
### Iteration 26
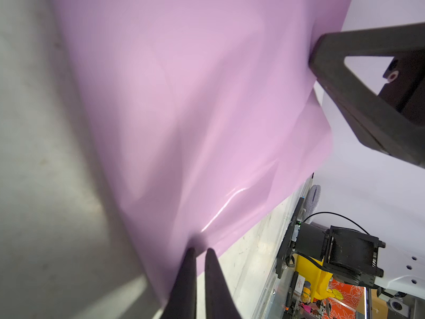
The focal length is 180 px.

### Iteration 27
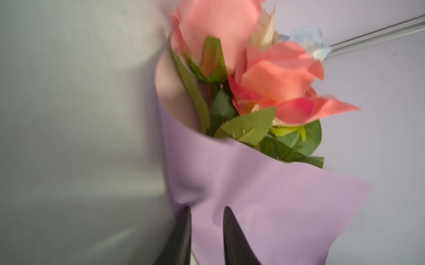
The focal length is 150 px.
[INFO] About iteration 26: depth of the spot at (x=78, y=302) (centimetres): 5.2
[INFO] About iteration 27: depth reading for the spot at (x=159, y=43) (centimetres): 8.7
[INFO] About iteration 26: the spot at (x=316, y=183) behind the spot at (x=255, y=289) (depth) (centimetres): 43.6
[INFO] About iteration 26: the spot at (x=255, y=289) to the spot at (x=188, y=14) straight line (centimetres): 29.0
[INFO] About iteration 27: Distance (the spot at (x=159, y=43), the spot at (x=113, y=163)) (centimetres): 6.6
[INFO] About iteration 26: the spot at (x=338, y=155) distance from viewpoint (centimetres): 60.5
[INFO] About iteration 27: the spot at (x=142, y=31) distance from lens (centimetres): 7.8
